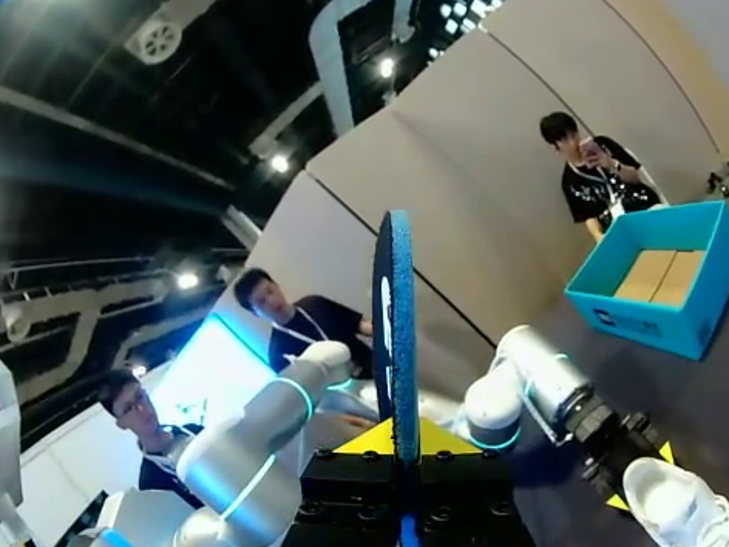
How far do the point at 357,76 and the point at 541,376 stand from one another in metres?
6.228

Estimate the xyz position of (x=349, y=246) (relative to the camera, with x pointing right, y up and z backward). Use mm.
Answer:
(-79, 143, -1720)

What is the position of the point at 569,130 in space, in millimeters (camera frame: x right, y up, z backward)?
(986, 748, -1280)

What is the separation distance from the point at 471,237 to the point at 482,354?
2.175 ft

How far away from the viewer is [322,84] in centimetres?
512.4

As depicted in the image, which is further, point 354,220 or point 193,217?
point 193,217

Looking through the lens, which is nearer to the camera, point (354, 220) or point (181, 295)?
point (354, 220)

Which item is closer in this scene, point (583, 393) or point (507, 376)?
point (583, 393)

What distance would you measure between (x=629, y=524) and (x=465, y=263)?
1.536 metres

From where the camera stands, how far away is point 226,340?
1.910 metres

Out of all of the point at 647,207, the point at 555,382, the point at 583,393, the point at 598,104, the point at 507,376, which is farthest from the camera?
the point at 598,104

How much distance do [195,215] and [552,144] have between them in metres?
6.064

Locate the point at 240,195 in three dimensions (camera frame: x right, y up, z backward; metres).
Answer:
(-2.480, 1.553, -5.996)

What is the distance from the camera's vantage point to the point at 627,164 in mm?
1205

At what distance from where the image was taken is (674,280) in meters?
0.497

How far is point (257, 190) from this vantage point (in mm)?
6028

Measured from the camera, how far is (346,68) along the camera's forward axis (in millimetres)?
5163

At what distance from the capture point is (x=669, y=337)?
1.258 feet

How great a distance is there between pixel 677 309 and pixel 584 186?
1.360 m

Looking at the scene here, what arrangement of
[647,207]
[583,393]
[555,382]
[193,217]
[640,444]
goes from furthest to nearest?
[193,217] > [647,207] > [555,382] > [583,393] > [640,444]

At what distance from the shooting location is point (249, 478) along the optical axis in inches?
12.92

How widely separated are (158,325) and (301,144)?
181.92 inches

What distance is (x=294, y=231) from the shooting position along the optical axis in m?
1.791
